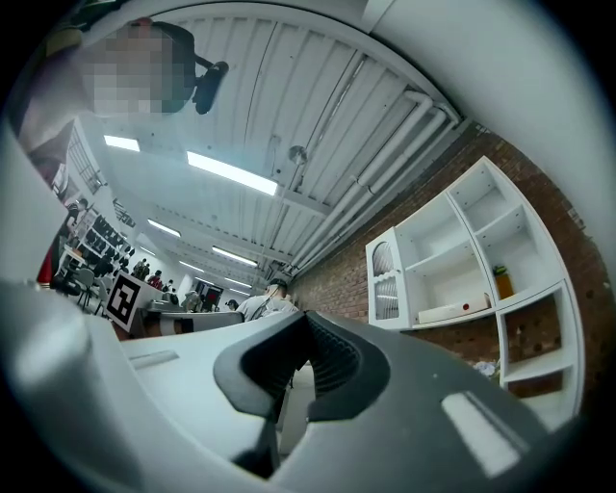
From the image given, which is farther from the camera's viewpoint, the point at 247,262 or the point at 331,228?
the point at 247,262

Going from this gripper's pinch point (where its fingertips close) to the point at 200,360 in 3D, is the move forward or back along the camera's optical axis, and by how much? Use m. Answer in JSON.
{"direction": "back", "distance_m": 0.066}

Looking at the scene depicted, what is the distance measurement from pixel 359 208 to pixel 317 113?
1.112 metres

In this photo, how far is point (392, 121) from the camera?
1.079 meters

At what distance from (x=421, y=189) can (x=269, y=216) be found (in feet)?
7.577

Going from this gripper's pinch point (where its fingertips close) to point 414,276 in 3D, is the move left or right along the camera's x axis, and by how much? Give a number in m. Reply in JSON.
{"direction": "right", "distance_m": 0.657}

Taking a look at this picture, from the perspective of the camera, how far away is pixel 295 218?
255.5cm

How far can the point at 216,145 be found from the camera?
1.524 meters

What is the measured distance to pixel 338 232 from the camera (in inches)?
82.30

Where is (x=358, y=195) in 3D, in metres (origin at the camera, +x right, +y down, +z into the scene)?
(0.580, -0.538, 1.585)

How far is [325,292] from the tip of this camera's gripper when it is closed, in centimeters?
225.6

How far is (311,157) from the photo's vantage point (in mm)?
1596

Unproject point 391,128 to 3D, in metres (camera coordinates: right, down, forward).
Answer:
(0.846, -1.162, 1.138)

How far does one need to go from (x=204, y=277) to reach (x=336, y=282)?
16.937ft

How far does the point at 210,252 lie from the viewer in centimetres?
418.4

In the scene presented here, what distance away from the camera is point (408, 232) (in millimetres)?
923

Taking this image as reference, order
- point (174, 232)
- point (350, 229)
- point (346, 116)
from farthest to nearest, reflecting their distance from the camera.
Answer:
point (174, 232) > point (350, 229) > point (346, 116)

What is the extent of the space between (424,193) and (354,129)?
3.058 feet

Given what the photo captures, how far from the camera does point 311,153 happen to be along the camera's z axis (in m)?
1.555

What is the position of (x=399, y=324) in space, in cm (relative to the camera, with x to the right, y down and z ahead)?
(48.2, 43.3, 63.2)

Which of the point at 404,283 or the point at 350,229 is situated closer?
the point at 404,283

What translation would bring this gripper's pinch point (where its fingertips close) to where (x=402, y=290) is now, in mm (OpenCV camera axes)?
(527, 209, 592)

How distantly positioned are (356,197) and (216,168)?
66.55 inches

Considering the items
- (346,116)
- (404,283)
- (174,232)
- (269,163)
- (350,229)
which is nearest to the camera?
(404,283)

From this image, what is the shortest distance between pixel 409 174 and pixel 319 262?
220.7cm

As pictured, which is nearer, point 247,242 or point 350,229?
point 350,229

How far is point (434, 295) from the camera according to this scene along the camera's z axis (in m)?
0.699
